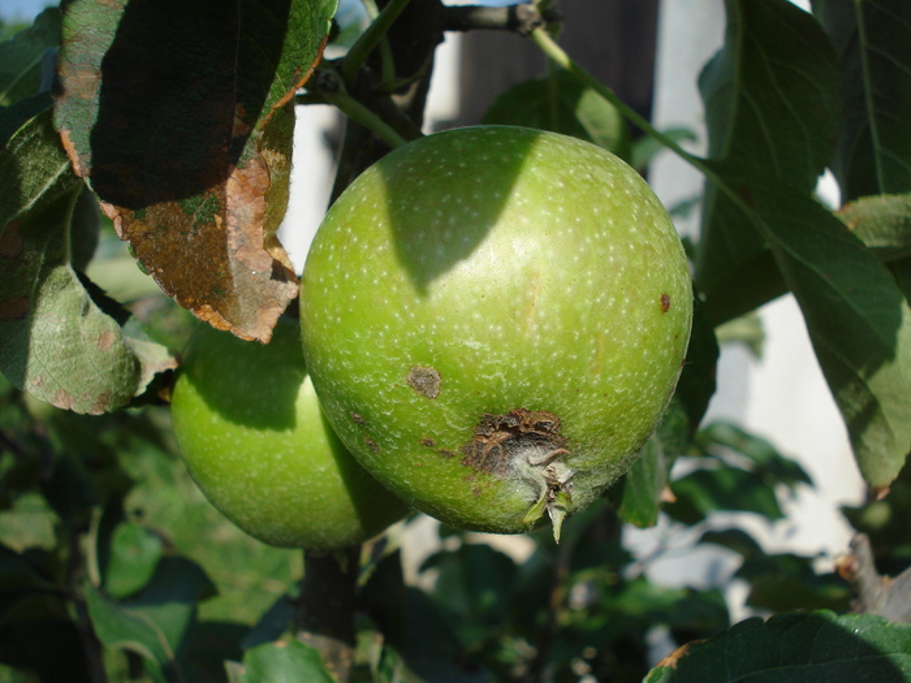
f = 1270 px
Not the length, the width: how wide is the green apple at (496, 321)? In centimeters, please. Leave out the unit.
6
Check which of the green leaf at (794, 651) and the green apple at (496, 321) is farther from the camera.
green leaf
